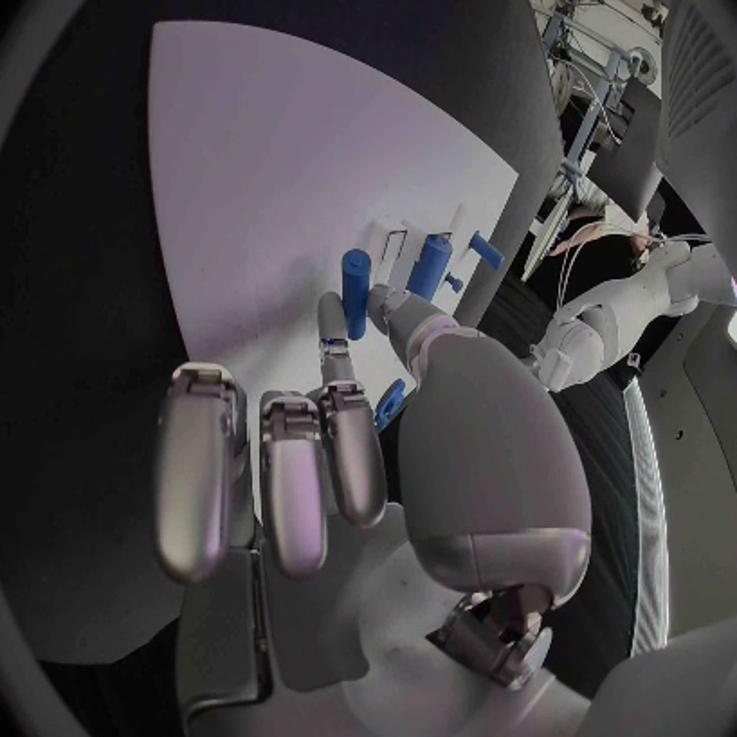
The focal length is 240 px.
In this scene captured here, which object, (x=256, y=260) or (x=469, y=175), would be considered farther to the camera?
(x=469, y=175)

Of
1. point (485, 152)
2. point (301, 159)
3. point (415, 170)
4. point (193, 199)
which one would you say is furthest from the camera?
point (485, 152)

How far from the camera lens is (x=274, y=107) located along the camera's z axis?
0.065 m

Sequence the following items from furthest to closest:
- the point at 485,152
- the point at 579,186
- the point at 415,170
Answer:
the point at 579,186, the point at 485,152, the point at 415,170

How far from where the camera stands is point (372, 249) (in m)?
0.149

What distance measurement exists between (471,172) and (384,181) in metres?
0.115

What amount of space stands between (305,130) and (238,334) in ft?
0.268

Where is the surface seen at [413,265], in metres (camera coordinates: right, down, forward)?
(0.033, -0.061, 0.172)

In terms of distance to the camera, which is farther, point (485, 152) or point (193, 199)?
point (485, 152)

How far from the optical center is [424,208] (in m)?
0.167

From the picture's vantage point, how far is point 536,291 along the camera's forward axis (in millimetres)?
2112

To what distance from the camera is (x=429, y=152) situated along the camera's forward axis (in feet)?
0.441

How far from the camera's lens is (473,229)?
0.246 m

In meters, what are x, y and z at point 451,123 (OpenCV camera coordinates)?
(0.056, -0.137, 0.130)

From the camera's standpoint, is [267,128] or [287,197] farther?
[287,197]

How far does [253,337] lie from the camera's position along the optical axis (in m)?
0.122

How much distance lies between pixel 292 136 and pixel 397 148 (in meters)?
0.066

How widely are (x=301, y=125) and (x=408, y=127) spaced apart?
6.8 cm

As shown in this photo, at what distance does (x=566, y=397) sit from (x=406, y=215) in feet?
5.909

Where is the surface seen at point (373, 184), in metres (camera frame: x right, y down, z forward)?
(0.002, -0.082, 0.121)

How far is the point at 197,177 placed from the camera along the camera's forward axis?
0.200 feet

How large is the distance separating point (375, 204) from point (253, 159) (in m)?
0.078

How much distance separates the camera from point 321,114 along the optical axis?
0.078 meters
